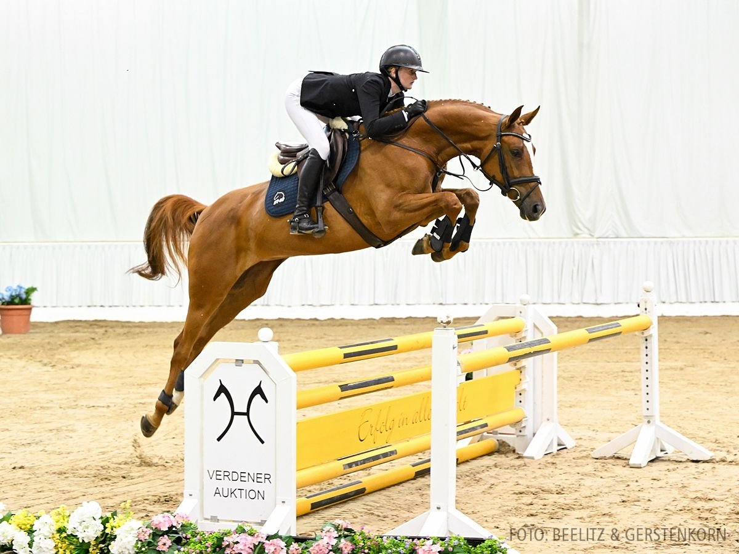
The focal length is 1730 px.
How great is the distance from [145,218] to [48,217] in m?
1.25

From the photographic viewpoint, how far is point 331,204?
769 centimetres

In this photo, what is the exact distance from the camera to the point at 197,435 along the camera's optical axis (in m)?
5.61

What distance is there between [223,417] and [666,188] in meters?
15.6

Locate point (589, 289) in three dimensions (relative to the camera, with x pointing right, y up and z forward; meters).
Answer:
(2.61, -0.15, 20.59)

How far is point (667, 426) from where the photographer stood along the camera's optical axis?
10078mm

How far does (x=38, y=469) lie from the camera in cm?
838

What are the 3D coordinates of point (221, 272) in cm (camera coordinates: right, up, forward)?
(-74, 2, 861)

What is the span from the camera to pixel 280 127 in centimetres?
2183

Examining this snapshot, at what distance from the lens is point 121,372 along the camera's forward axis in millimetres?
15031

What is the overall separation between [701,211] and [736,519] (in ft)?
47.5

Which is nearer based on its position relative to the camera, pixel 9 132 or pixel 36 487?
pixel 36 487

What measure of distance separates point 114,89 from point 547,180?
18.4 feet

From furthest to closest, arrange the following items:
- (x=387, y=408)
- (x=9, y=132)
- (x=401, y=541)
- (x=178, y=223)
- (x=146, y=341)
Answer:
1. (x=9, y=132)
2. (x=146, y=341)
3. (x=178, y=223)
4. (x=387, y=408)
5. (x=401, y=541)

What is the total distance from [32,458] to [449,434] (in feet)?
12.3

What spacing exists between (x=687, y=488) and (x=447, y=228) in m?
1.56

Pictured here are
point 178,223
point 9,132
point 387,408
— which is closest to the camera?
point 387,408

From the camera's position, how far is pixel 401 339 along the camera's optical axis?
7180mm

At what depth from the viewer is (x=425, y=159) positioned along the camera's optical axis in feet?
24.8

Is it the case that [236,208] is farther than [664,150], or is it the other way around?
[664,150]

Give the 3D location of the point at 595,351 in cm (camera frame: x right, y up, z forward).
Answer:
(221, -72, 1694)

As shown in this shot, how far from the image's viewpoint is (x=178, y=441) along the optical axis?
999 cm

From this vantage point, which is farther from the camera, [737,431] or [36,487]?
[737,431]
